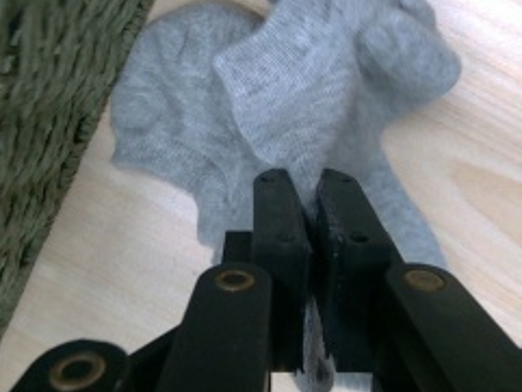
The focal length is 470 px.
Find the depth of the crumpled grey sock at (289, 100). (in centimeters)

Around 12 centimeters.

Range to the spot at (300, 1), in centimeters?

12 centimeters from the camera.

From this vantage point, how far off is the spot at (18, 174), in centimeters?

Approximately 14 centimeters.

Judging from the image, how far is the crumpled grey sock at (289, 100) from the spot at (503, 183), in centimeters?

The distance is about 9 centimeters.

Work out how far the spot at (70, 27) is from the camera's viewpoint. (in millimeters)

The spot at (70, 27) sits about 125 millimeters away.

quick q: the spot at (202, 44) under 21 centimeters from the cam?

Yep.

